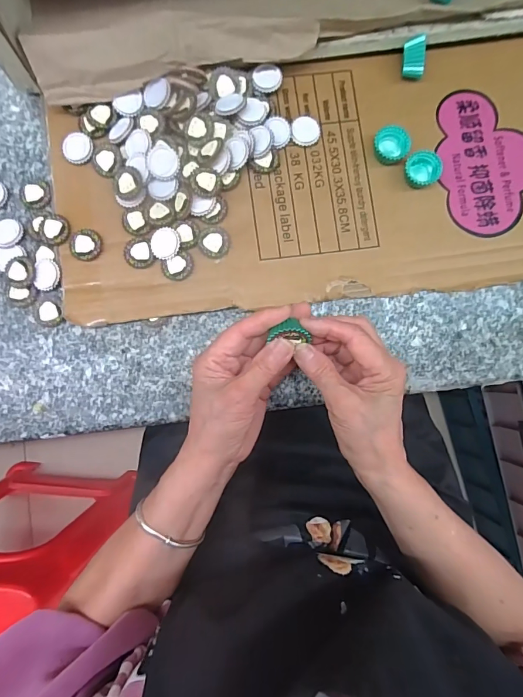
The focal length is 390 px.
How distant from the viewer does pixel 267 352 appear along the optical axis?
0.962 ft

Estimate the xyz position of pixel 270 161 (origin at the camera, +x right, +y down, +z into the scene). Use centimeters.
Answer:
(0.8, -17.1, 36.1)

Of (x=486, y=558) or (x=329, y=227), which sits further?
(x=329, y=227)

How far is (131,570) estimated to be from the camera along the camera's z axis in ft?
0.98

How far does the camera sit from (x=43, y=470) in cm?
105.6

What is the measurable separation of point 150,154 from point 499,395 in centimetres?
87.1

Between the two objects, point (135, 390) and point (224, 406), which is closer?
point (224, 406)

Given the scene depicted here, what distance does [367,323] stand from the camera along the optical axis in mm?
308

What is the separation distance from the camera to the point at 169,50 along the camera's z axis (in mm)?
335

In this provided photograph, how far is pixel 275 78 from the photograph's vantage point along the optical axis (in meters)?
0.36

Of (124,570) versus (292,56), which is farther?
(292,56)

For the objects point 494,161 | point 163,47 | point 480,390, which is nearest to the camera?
point 163,47

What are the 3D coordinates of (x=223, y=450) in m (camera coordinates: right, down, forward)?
(-0.029, 0.076, 0.294)

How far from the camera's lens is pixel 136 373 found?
1.179ft

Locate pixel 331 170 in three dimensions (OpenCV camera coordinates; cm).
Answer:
(6.6, -16.8, 37.2)

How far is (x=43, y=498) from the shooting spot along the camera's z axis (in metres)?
1.07

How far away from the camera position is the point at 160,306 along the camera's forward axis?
0.35 meters

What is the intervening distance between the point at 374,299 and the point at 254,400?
0.531ft

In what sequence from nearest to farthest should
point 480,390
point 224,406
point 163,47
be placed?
1. point 224,406
2. point 163,47
3. point 480,390

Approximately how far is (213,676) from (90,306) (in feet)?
0.94

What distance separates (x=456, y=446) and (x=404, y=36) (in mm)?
966

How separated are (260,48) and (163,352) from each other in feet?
0.92

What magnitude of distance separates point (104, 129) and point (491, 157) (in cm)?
36.4
